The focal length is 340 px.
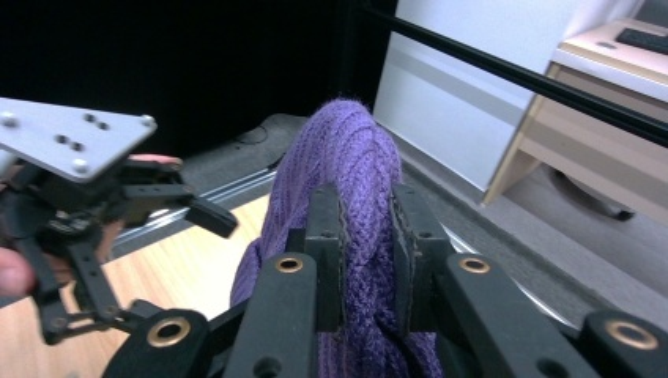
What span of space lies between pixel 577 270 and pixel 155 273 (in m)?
1.449

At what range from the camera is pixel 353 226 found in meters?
0.094

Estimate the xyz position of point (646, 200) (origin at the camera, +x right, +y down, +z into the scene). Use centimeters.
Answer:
(100.9, 3.9, 109.5)

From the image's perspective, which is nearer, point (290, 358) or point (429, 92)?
point (290, 358)

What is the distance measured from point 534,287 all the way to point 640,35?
0.934m

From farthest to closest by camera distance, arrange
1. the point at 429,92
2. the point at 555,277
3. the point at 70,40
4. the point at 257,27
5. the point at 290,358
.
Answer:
the point at 429,92
the point at 257,27
the point at 555,277
the point at 70,40
the point at 290,358

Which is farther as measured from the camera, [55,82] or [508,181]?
[508,181]

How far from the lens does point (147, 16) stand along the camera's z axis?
3.725 feet

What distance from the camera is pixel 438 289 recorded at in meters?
0.073

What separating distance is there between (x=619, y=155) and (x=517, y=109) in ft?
1.146

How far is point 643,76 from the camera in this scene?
3.203ft

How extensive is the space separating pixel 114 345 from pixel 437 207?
4.322ft

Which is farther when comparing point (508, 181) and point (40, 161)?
point (508, 181)

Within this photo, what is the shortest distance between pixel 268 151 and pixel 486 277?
1737mm

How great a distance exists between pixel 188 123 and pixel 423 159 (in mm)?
1112

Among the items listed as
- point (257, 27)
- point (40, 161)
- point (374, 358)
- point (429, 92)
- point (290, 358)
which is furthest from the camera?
point (429, 92)

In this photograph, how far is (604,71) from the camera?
3.390ft

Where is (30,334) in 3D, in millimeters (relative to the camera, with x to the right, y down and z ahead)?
(-386, 187, 435)

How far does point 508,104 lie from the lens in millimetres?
1289

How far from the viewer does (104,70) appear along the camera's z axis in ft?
3.760

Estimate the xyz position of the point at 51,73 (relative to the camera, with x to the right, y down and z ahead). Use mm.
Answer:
(-877, -359, 1057)

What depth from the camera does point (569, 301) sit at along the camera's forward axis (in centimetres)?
119.7

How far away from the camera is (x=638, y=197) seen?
110.8 cm
